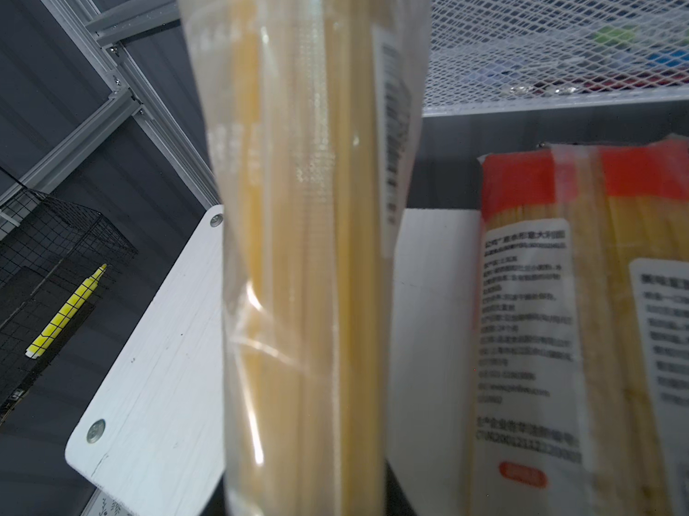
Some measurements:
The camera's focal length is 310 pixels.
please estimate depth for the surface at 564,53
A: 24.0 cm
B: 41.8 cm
A
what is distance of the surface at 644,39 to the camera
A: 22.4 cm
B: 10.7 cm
A
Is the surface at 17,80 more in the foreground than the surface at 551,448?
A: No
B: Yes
A
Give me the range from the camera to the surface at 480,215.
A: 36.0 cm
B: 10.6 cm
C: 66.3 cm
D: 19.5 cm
D
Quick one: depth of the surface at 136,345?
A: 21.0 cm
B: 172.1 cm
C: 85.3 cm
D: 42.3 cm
A
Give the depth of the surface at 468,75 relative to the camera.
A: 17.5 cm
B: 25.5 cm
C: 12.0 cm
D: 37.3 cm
B
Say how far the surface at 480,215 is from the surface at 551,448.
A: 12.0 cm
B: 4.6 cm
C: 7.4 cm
A
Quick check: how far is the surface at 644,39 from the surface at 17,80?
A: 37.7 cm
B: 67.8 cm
B
